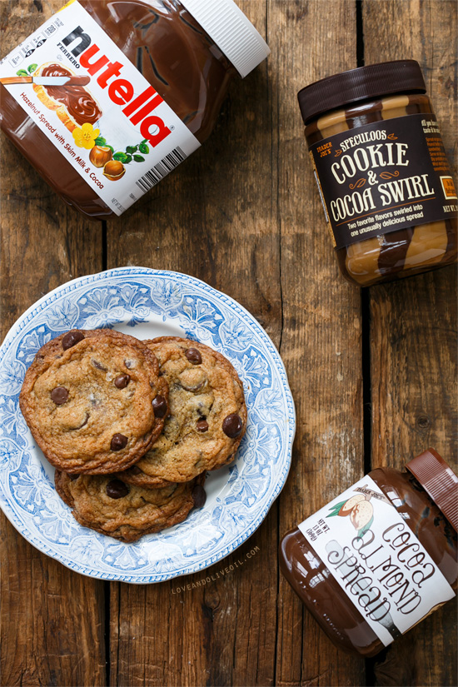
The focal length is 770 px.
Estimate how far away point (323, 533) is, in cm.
43.8
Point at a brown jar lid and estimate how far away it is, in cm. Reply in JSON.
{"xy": [360, 87], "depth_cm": 42.9}
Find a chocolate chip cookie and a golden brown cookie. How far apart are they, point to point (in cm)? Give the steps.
Chocolate chip cookie: at (192, 415), depth: about 46.0 cm
Golden brown cookie: at (127, 504), depth: about 46.4 cm
Difference across the image: about 6.7 cm
Depth difference = 46.4 - 46.0 = 0.4 cm
Straight-line distance = sqrt(difference across the image^2 + depth difference^2) = sqrt(6.7^2 + 0.4^2) = 6.7 cm
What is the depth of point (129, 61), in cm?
42.0
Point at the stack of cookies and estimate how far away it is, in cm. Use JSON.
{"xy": [132, 425], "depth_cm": 43.8}
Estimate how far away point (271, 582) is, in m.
0.493
